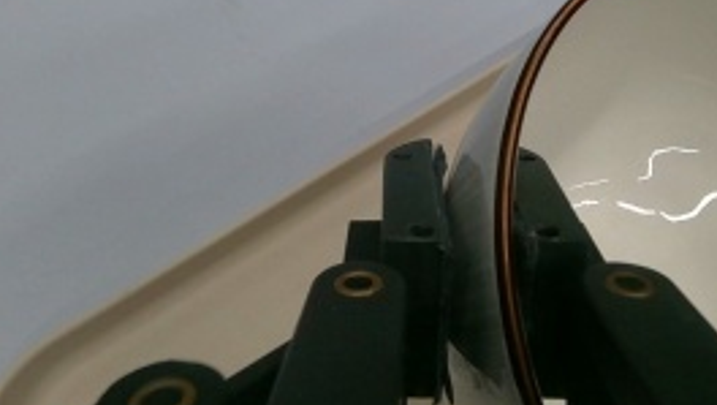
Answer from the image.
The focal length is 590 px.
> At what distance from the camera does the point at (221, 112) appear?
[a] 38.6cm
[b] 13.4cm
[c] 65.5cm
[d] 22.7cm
[d]
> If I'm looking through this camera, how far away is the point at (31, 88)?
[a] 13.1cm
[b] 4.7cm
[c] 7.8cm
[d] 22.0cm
[d]
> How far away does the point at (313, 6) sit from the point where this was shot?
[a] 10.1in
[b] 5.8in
[a]
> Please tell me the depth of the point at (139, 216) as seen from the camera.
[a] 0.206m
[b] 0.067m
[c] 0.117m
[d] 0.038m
[a]
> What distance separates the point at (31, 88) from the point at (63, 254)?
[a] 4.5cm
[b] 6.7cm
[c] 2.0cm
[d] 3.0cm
[b]
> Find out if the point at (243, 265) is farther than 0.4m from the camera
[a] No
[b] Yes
[a]
